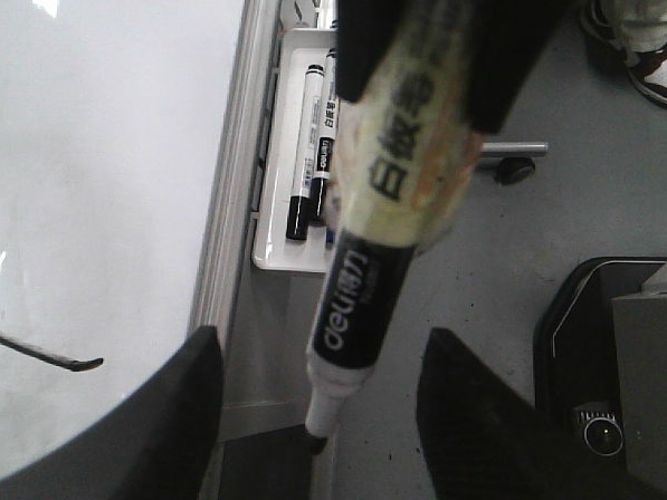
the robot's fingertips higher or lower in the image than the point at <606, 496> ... higher
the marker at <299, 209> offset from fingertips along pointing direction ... 0.29 metres
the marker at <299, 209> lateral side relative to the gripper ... left
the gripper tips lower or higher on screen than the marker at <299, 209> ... lower
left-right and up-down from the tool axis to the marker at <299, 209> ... left by 0.01 metres and down by 0.07 metres
